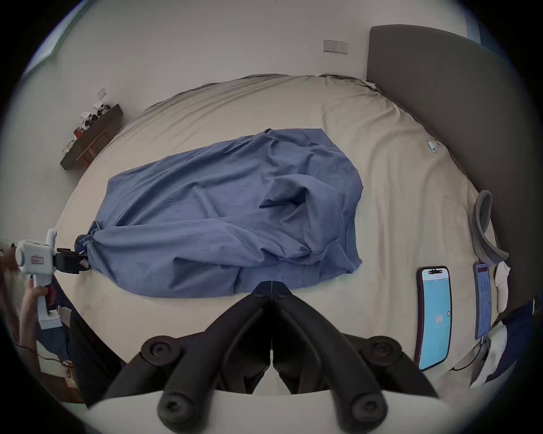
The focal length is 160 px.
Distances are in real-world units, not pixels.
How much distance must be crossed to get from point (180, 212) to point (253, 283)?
0.583 ft

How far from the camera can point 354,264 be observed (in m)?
0.184

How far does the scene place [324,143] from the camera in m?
0.289

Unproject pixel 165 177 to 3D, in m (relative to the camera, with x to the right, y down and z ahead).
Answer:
(-0.231, -0.087, 0.296)

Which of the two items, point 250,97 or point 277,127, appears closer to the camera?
point 277,127

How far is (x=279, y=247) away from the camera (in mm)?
185

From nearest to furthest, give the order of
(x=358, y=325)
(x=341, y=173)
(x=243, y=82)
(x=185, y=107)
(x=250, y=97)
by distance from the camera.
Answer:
1. (x=358, y=325)
2. (x=341, y=173)
3. (x=250, y=97)
4. (x=185, y=107)
5. (x=243, y=82)

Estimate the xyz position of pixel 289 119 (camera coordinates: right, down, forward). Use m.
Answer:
(0.052, -0.281, 0.405)

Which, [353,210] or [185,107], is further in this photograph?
[185,107]

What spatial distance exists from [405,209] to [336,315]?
8.51 inches

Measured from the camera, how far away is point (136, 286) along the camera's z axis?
18.2 cm

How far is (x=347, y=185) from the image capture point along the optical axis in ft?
0.757

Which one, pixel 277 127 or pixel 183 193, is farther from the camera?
pixel 277 127

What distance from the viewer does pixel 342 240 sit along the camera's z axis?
19.6 centimetres

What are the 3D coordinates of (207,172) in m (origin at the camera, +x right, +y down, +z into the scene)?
(-0.127, -0.089, 0.296)

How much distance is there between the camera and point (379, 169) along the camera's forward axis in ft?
0.898

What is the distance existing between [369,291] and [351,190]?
0.147 meters

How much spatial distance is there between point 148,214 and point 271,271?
0.875 ft

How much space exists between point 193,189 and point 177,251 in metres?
0.127

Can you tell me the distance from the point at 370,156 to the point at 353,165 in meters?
0.099

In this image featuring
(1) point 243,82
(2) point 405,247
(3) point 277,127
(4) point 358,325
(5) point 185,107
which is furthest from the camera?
(1) point 243,82

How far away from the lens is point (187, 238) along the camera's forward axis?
0.688 feet

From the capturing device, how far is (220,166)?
30.0 cm
